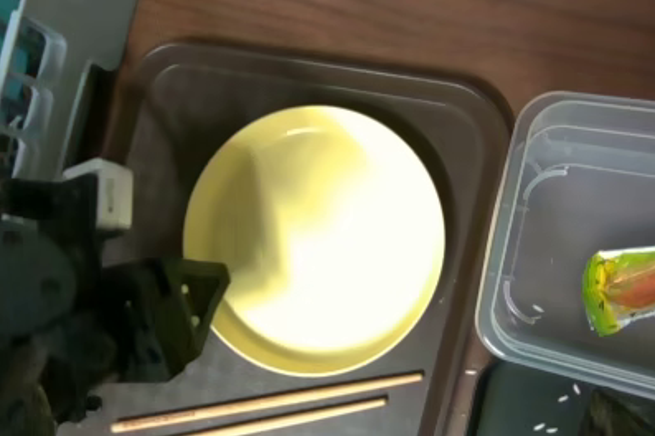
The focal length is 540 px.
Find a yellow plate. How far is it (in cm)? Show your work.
Pixel: (315, 212)
Edges: (269, 116), (364, 363)
Size in pixels = √((364 - 269)² + (363 - 116)²) = 265 px
Real size ≈ 19.0 cm
Depth = focal length · real size / size in pixels = 540 · 19.0 / 265 = 38.7 cm
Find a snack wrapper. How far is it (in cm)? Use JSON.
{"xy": [640, 279], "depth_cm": 30.6}
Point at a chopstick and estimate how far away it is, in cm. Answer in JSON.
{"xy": [286, 420], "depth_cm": 38.2}
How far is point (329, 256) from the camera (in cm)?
38.3
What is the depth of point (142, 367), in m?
0.30
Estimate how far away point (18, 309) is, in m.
0.20
